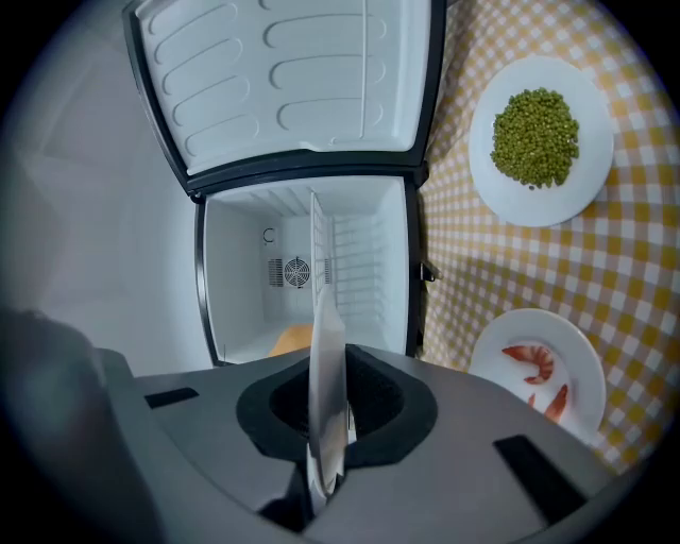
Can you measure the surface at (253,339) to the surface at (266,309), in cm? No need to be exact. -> 12
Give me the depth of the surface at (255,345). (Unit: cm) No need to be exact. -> 36
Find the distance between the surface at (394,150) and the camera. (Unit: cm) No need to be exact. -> 18
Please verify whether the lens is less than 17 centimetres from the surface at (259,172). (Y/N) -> N
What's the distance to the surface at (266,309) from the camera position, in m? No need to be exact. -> 0.50
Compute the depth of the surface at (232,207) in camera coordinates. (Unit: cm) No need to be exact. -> 34
